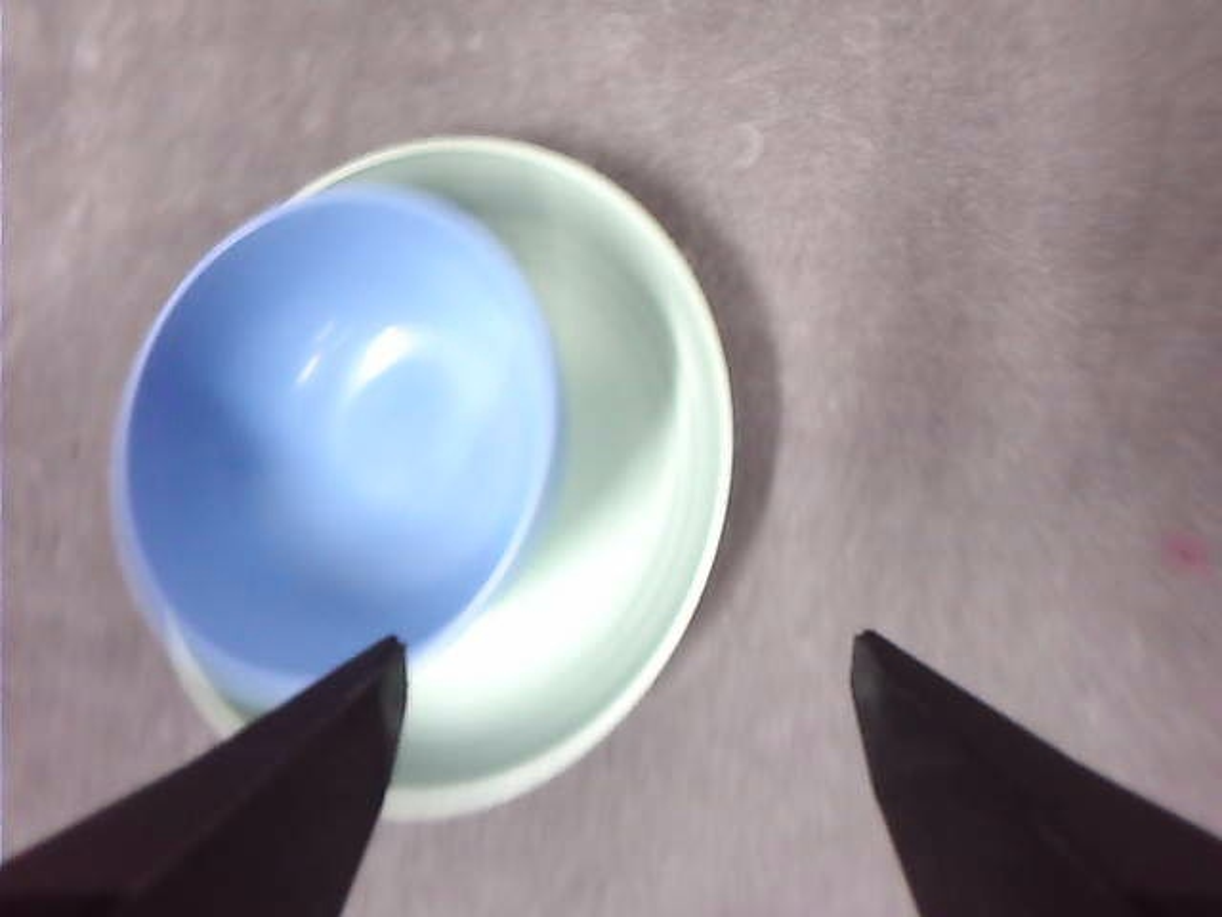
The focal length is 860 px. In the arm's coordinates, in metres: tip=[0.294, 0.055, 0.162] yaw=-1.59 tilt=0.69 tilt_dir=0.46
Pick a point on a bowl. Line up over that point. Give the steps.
Bowl: at (335, 430)
Where the gripper would land: (791, 663)
Offset right in the image ≈ -0.155 m
Offset up in the image ≈ 0.077 m
Image right, in the arm's axes = (cos(yaw), sin(yaw)) = (cos(-1.59), sin(-1.59)) = (-0.019, -1.000)
Image up, in the arm's axes = (-sin(yaw), cos(yaw)) = (1.000, -0.019)
Move = offset right * image right + offset up * image up = -0.155 * (-0.019, -1.000) + 0.077 * (1.000, -0.019) = (0.080, 0.154) m
Target = tip + move = (0.294, 0.055) + (0.080, 0.154) = (0.374, 0.209) m
Length of the move = sqrt(0.080^2 + 0.154^2) = 0.174 m
Lined up already (within 0.02 m)? 0.174 >= 0.02, so no
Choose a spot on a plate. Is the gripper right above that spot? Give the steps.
Plate: at (642, 478)
Where the gripper would land: (791, 663)
Offset right in the image ≈ -0.043 m
Offset up in the image ≈ 0.055 m
Image right, in the arm's axes = (cos(yaw), sin(yaw)) = (cos(-1.59), sin(-1.59)) = (-0.019, -1.000)
Image up, in the arm's axes = (-sin(yaw), cos(yaw)) = (1.000, -0.019)
Move = offset right * image right + offset up * image up = -0.043 * (-0.019, -1.000) + 0.055 * (1.000, -0.019) = (0.056, 0.042) m
Target = tip + move = (0.294, 0.055) + (0.056, 0.042) = (0.350, 0.097) m
Length of the move = sqrt(0.056^2 + 0.042^2) = 0.070 m
Lined up (within 0.02 m)? 0.070 >= 0.02, so no
